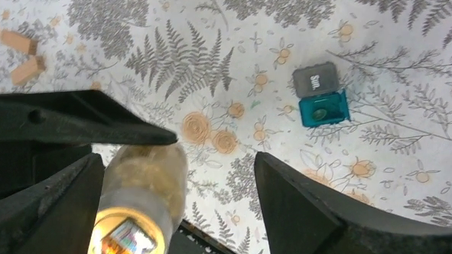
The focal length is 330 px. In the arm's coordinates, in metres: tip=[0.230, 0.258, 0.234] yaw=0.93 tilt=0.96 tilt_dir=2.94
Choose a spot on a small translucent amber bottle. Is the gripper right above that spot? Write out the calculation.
Small translucent amber bottle: at (141, 207)
Spot straight below the gripper: (294, 129)
Error right in the picture ≈ -0.009 m
Error up in the picture ≈ -0.019 m
Picture right, in the arm's axes = (cos(yaw), sin(yaw)) = (cos(0.93), sin(0.93)) = (0.598, 0.802)
Picture up, in the arm's axes = (-sin(yaw), cos(yaw)) = (-0.802, 0.598)
Move = error right * picture right + error up * picture up = -0.009 * (0.598, 0.802) + (-0.019) * (-0.802, 0.598) = (0.010, -0.019) m
Goal = tip + move = (0.230, 0.258) + (0.010, -0.019) = (0.240, 0.239) m
Length of the move = sqrt(0.010^2 + (-0.019)^2) = 0.021 m
Lined up (within 0.02 m)? 0.021 >= 0.02, so no
